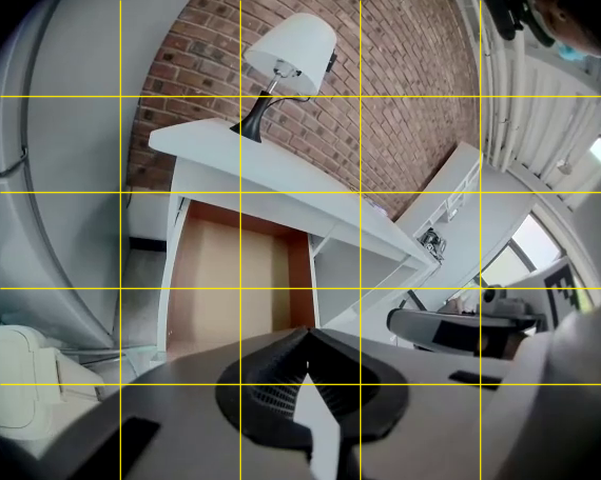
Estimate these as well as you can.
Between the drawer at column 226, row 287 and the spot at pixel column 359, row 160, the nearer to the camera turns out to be the drawer at column 226, row 287.
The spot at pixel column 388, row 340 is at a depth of 119.8 cm.
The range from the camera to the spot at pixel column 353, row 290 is 84.6 cm.
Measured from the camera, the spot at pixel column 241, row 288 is 34.9 cm away.
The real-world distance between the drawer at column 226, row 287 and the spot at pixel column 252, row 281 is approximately 6.6 cm.
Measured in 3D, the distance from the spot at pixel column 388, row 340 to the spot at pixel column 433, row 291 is 158.3 cm.
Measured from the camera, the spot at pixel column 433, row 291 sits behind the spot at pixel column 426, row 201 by 67.8 cm.
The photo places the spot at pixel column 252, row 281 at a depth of 37.2 cm.
